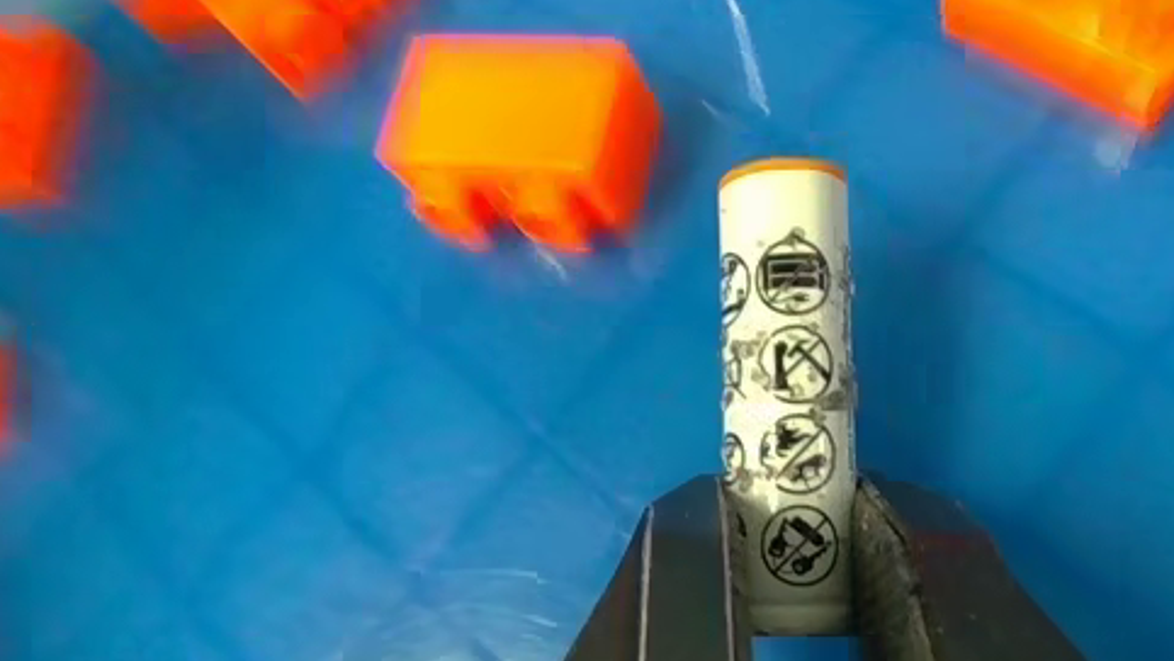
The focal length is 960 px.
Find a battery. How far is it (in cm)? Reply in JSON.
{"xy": [786, 283], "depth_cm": 9.6}
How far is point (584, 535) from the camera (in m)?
0.124
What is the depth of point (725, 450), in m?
0.098
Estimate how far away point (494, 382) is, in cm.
13.5
